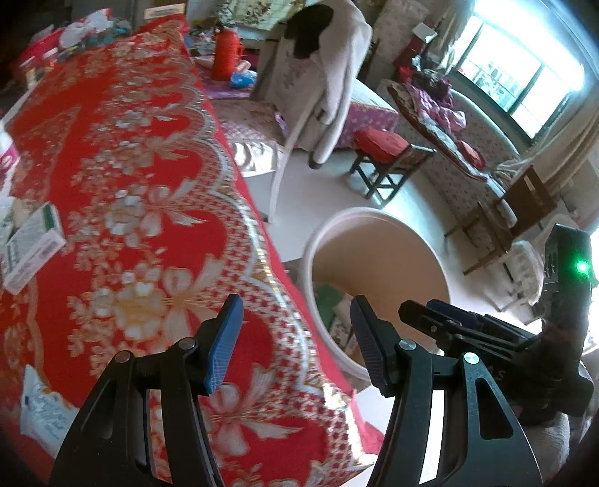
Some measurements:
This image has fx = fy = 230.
What's the depth to pixel (238, 85) in centimetres? Roughly is fine. Use a full sentence.
=> Seen from the camera, pixel (238, 85) lies at a depth of 96 centimetres.
Please report the distance between the lens and the red cushion seen at (385, 150). Give it in centimetres. Roughly is fine. Use a full sentence.
=> Seen from the camera, the red cushion seen at (385, 150) lies at a depth of 119 centimetres.
Compare the depth of pixel (188, 64) and the red tablecloth seen at (124, 157); which is closer to the camera? Use a full sentence.
=> Of pixel (188, 64) and the red tablecloth seen at (124, 157), the camera is closer to the red tablecloth seen at (124, 157).
Camera-to-sofa seen at (465, 136) range in centimetres? Roughly is fine. Use a full sentence.
=> As far as I can tell, the sofa seen at (465, 136) is 187 centimetres from the camera.
What's farther from the viewpoint: the draped coat seen at (322, 67) or pixel (364, 186)? Use a full sentence.
=> Of the two, the draped coat seen at (322, 67) and pixel (364, 186), the farther is pixel (364, 186).
what depth is pixel (268, 260) at
Give it in centimetres. Roughly is fine. Use a full sentence.
=> The camera is separated from pixel (268, 260) by 22 centimetres.
Pixel (480, 236) or pixel (376, 415), which one's closer? Use a full sentence.
=> Comparing pixel (376, 415) and pixel (480, 236), the smaller distance from the camera belongs to pixel (376, 415).
